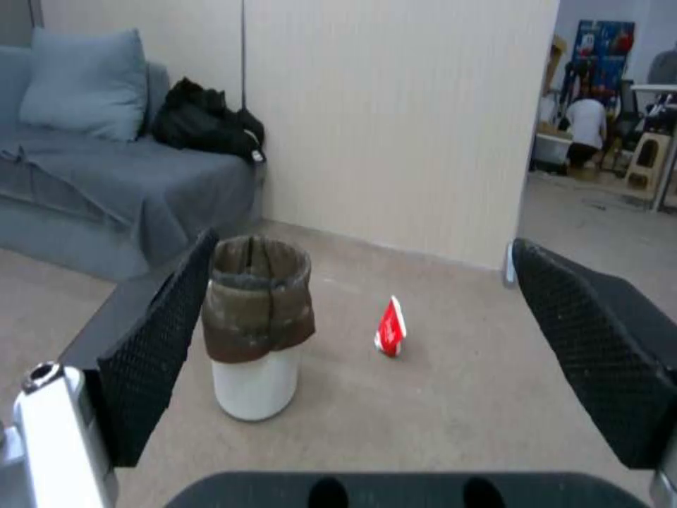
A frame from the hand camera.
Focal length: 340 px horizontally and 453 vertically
**Based on this photo, what's the distance between the point at (324, 117) and the point at (30, 25) (m)?**
~1.71 m

**Is the point at (468, 185) more in the foreground than the point at (30, 25)? True or false?**
true

**How far does the camera sit from the point at (112, 63) (m)?**
~1.53 m

**Is the separation between the point at (575, 144) and the camera under 6 m? True or false?**
true

